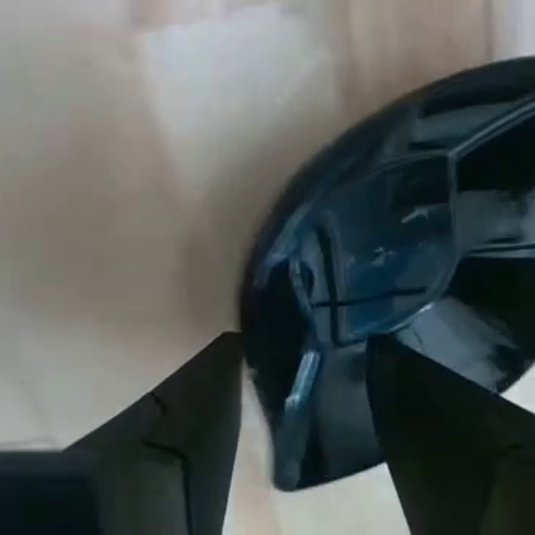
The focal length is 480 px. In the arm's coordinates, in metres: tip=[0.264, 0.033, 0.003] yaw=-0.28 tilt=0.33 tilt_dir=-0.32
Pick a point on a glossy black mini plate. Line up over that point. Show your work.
Glossy black mini plate: at (436, 223)
Going straight down, the gripper lands at: (305, 355)
Error right in the image: about 0.029 m
Error up in the image: about 0.029 m
Image right, in the arm's axes = (cos(yaw), sin(yaw)) = (cos(-0.28), sin(-0.28)) = (0.961, -0.276)
Image up, in the arm's axes = (-sin(yaw), cos(yaw)) = (0.276, 0.961)
Move = error right * image right + error up * image up = 0.029 * (0.961, -0.276) + 0.029 * (0.276, 0.961) = (0.036, 0.020) m
New position = tip + move = (0.264, 0.033) + (0.036, 0.020) = (0.300, 0.053) m
Length of the move = sqrt(0.036^2 + 0.020^2) = 0.041 m
Lined up to begin with (within 0.02 m)? 0.041 >= 0.02, so no
